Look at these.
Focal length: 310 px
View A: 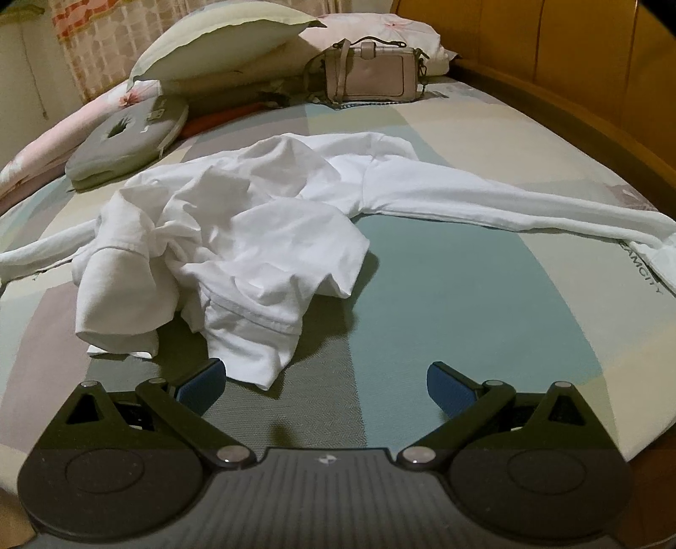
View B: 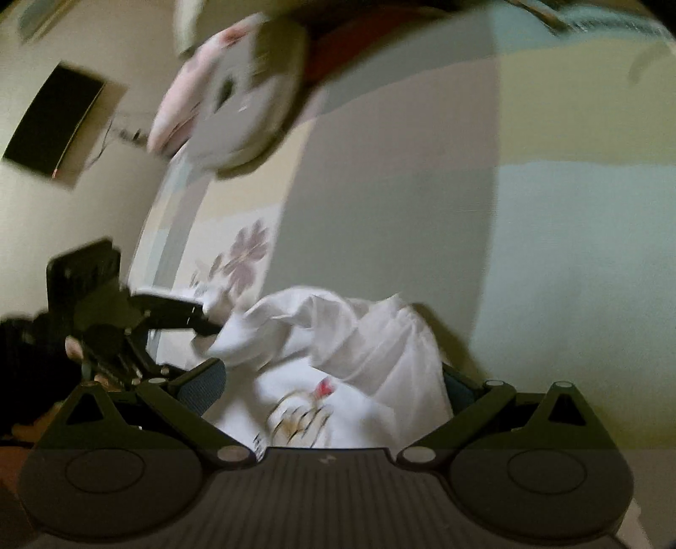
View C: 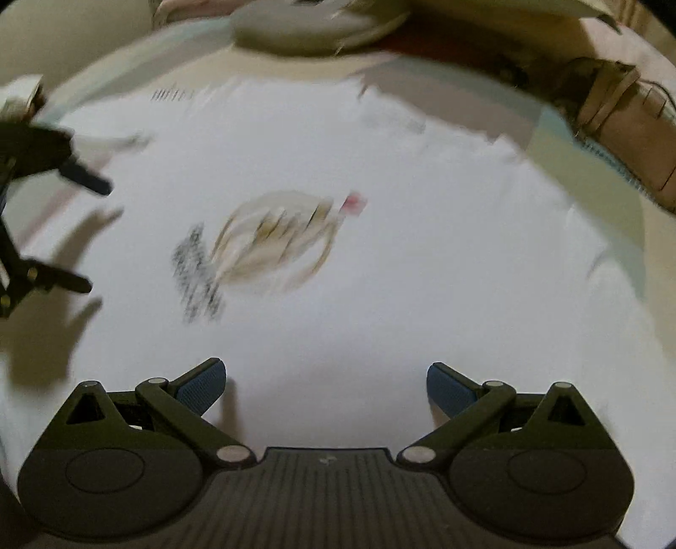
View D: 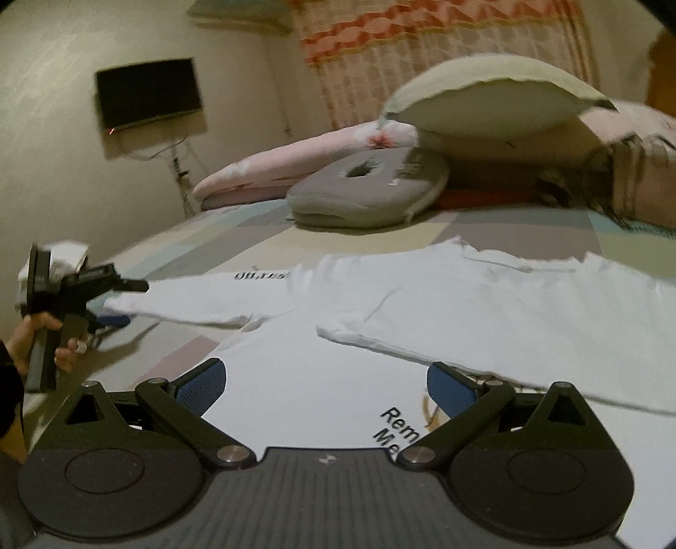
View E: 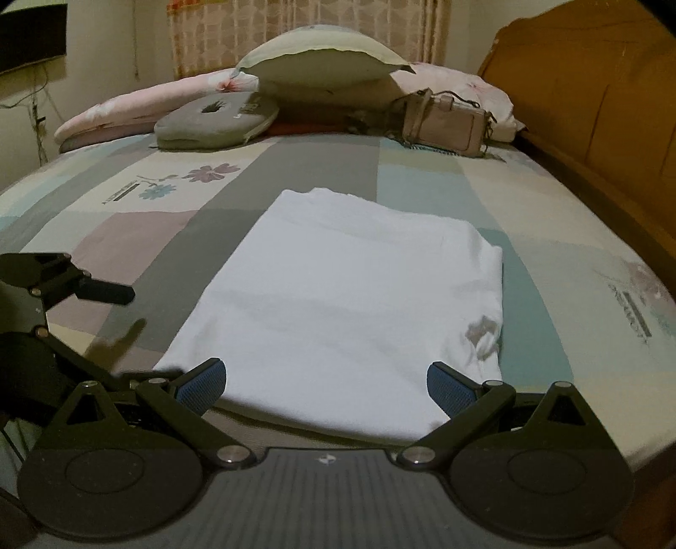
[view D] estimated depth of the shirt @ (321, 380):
23 cm
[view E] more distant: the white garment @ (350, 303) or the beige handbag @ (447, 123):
the beige handbag
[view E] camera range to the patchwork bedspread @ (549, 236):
37 cm
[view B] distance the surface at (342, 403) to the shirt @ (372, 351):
7 cm
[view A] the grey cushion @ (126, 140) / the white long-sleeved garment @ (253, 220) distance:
52 cm
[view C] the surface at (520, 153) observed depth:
25 cm
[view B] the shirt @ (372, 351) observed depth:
16 cm
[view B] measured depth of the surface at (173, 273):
62 cm
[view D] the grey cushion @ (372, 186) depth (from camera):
54 cm
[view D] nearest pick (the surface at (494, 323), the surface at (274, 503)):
the surface at (274, 503)
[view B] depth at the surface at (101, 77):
122 cm
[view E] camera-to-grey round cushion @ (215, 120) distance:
66 cm
